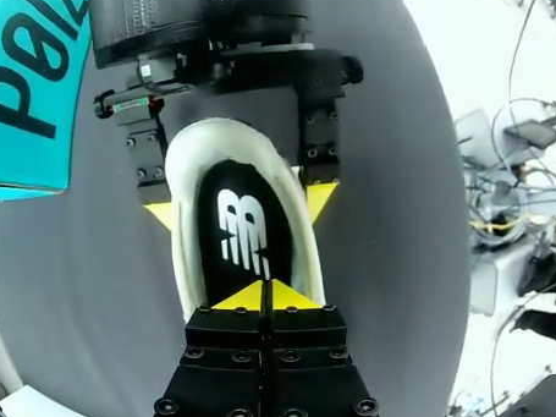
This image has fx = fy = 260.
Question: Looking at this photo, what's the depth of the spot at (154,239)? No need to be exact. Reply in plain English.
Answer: In this image, the depth of the spot at (154,239) is roughly 20 cm.

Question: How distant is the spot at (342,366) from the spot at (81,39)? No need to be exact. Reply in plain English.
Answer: The distance from the spot at (81,39) to the spot at (342,366) is 36 cm.

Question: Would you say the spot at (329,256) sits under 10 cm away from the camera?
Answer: no

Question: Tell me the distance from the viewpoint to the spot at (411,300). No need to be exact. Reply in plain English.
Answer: The spot at (411,300) lies at roughly 20 cm from the camera.

